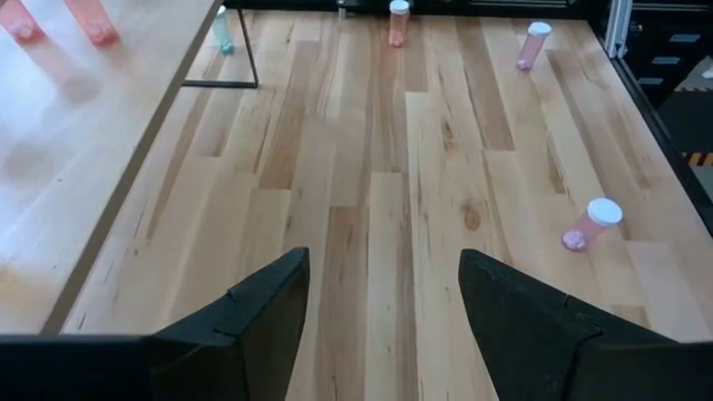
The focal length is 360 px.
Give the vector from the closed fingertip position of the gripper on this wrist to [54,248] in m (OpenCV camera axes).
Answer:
(-0.175, 0.005, 0.083)

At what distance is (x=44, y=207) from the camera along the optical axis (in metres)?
0.21

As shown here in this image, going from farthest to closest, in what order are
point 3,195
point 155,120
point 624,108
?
point 624,108 → point 155,120 → point 3,195

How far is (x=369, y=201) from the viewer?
0.39m

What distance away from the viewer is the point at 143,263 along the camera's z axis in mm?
350

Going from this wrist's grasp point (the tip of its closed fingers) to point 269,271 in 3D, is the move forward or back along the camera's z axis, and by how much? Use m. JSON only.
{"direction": "back", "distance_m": 0.023}

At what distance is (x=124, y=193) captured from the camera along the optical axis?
0.23 metres

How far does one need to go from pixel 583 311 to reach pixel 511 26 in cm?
64.5

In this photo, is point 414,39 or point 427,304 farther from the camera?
point 414,39

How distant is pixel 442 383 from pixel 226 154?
13.22 inches

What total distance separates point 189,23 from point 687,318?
52.5 centimetres

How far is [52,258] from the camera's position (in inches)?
7.46

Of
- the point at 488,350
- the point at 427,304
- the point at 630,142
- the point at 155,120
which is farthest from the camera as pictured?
the point at 630,142

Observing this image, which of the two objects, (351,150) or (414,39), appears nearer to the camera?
(351,150)

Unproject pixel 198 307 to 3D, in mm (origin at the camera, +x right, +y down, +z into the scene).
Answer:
(-146, 95, 326)

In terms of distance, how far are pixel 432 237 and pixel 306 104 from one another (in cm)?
24.7

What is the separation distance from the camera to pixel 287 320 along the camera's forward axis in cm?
8.1

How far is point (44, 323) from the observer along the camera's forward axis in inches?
6.82

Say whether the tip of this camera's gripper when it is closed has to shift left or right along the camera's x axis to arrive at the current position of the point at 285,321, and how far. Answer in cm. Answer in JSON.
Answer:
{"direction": "left", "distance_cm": 2.6}

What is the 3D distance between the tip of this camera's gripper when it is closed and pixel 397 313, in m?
0.23

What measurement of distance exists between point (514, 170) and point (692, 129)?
1.85 metres

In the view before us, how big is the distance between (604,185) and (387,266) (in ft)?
0.90

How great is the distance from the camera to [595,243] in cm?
36.8

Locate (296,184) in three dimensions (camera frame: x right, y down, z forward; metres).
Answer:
(-0.070, -0.022, 0.405)

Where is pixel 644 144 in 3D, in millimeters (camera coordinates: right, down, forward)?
(357, -74, 447)

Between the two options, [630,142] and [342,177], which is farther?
[630,142]

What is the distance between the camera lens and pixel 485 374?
298 mm
